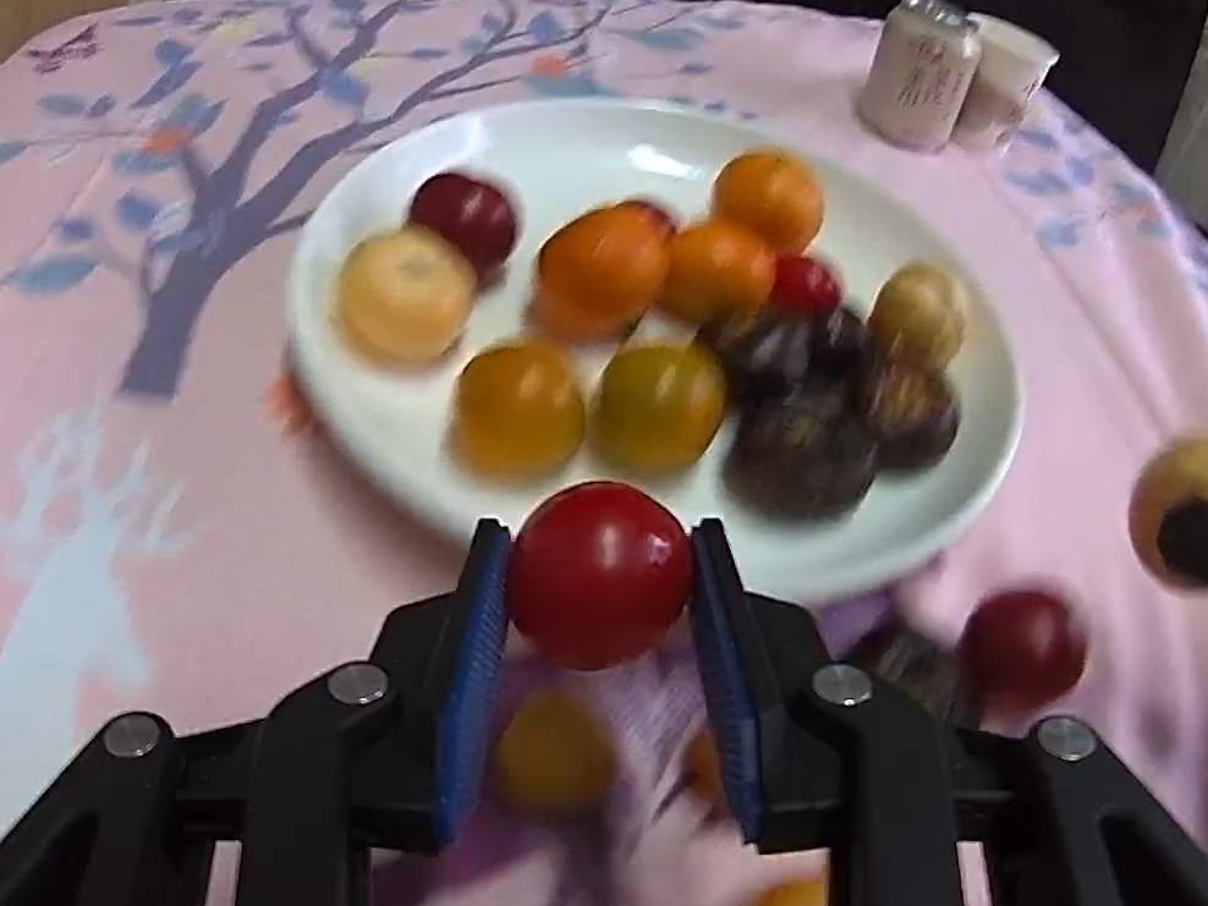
Should the photographer's focus distance for the red tomato located at <596, 577> be set nearer or farther compared with that for the dark purple wrinkled fruit located at <800, 461>?
Answer: nearer
Of the dark purple wrinkled fruit located at <800, 461> or the red tomato located at <596, 577>, which one would someone be wrong to call the one on the right in this photo?
Answer: the red tomato
Imagine wiping the image blank with a sideways stroke beginning at the right border. Does the dark purple wrinkled fruit located at <800, 461> vanish ahead of the centre point?
Answer: yes
